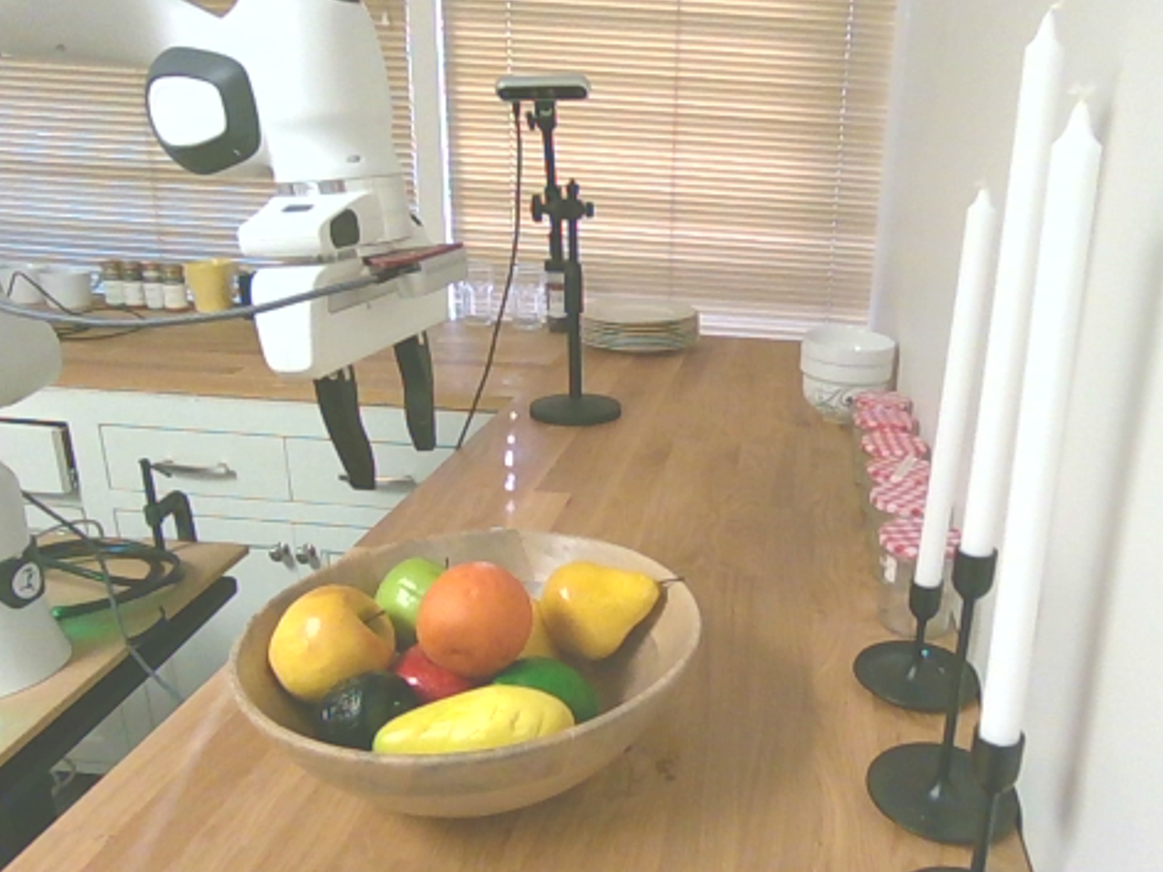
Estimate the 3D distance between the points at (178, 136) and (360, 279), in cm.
15.1
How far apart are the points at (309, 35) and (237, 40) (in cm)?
5.7
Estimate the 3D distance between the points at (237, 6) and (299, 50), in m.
0.060
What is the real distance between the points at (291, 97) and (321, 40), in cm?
4.1
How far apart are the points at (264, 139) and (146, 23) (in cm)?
22.9
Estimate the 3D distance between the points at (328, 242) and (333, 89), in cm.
10.3
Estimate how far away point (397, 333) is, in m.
0.729
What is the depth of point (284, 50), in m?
0.624
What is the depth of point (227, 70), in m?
0.636
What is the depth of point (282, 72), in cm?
62.8
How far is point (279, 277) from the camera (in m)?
0.623
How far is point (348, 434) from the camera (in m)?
0.694
